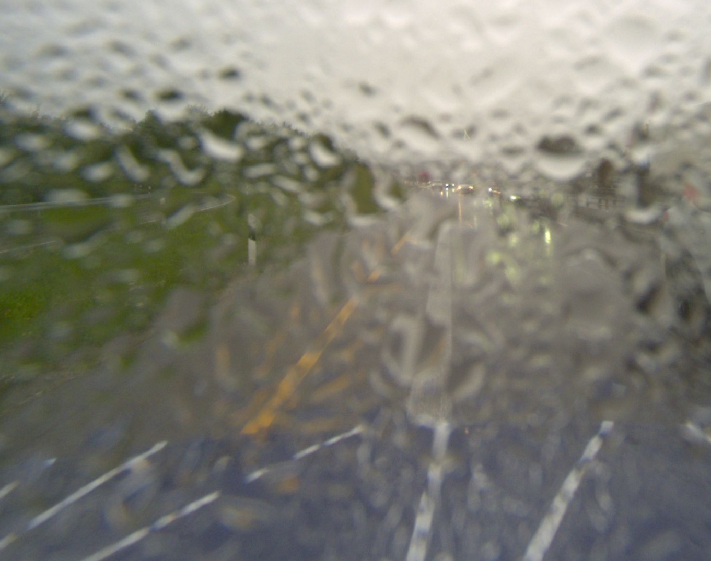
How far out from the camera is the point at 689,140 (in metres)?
14.7

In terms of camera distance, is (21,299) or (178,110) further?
(178,110)

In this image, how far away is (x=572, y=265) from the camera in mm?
8552

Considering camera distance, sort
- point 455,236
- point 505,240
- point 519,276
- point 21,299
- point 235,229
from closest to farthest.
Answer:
point 519,276
point 21,299
point 505,240
point 455,236
point 235,229

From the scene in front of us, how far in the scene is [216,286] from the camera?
27.7 feet

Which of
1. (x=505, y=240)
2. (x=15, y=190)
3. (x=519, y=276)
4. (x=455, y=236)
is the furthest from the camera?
(x=15, y=190)

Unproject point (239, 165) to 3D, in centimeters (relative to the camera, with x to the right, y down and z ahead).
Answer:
(-1763, -1852, 7857)

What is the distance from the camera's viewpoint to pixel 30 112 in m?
30.0

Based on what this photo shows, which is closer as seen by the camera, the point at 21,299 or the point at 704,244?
the point at 704,244

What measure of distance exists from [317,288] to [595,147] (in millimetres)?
42537

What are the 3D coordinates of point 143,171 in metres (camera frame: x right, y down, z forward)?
(-30.62, -16.83, 76.98)

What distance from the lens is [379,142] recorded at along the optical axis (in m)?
44.1

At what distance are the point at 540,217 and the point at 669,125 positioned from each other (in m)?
6.32

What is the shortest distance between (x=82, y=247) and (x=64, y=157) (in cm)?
2640

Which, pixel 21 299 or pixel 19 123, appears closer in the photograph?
pixel 21 299

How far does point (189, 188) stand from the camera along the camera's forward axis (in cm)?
6597

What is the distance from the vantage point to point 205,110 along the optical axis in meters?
80.1

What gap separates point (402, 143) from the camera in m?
43.9

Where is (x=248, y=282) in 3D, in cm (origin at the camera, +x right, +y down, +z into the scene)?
(-176, -3, 903)

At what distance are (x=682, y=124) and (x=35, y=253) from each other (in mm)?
19915

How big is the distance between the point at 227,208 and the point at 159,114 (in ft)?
210

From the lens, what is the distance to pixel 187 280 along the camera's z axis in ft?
27.5

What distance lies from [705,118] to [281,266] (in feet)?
47.7
